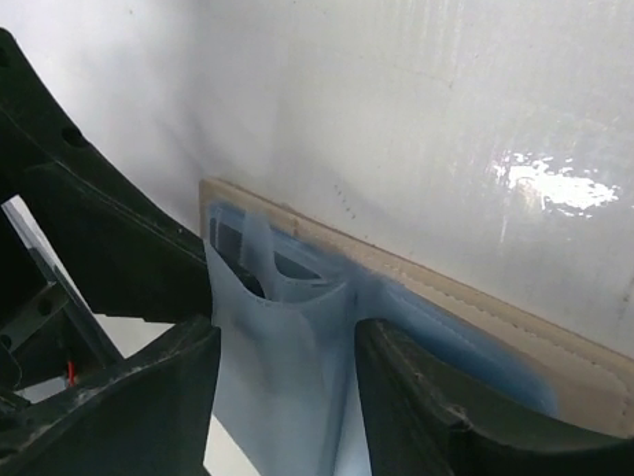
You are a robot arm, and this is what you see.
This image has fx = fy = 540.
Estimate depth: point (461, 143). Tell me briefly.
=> 12.2 centimeters or so.
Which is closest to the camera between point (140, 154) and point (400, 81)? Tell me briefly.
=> The nearer one is point (400, 81).
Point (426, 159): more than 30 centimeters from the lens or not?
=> No.
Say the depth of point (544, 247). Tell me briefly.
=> Point (544, 247) sits about 11.2 centimeters away.
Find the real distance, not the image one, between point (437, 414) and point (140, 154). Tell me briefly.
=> My estimate is 21.5 centimeters.
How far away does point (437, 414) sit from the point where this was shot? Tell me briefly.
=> 7.8 centimeters, roughly.
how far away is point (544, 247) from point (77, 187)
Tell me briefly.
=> 12.9 centimeters
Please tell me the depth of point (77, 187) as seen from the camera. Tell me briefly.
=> Roughly 16.0 centimeters from the viewpoint.
